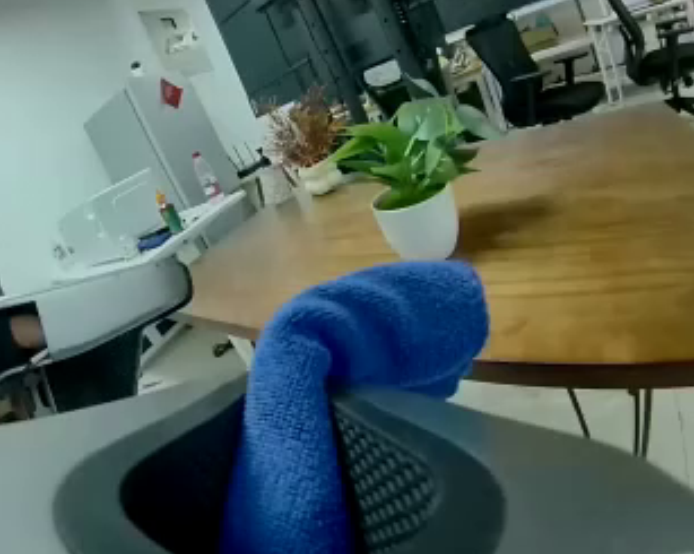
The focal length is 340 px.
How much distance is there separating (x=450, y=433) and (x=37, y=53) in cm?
263.1

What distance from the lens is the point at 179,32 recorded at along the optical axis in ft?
6.426

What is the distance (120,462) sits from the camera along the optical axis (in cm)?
5.7

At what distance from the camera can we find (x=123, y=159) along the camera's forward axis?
1600 millimetres

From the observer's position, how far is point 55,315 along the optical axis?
121 millimetres

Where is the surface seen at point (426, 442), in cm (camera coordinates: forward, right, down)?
(7.6, 1.8, 3.7)

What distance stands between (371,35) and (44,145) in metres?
1.923

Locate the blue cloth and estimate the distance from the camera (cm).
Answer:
[360, 326], 10.8 cm

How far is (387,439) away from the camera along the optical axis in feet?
0.256

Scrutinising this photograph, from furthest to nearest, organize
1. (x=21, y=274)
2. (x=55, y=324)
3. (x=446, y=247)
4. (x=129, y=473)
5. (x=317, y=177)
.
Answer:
(x=21, y=274), (x=317, y=177), (x=446, y=247), (x=55, y=324), (x=129, y=473)

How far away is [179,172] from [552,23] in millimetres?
3530

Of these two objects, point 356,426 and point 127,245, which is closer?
point 356,426

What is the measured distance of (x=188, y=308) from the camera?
1.886 ft

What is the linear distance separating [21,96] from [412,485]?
8.105 feet

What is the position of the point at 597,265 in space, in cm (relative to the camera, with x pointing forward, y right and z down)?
(29.1, 23.4, -0.2)

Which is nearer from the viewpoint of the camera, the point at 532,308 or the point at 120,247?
the point at 532,308

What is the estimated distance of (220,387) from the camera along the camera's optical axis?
3.72 inches

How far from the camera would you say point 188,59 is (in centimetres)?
204.5
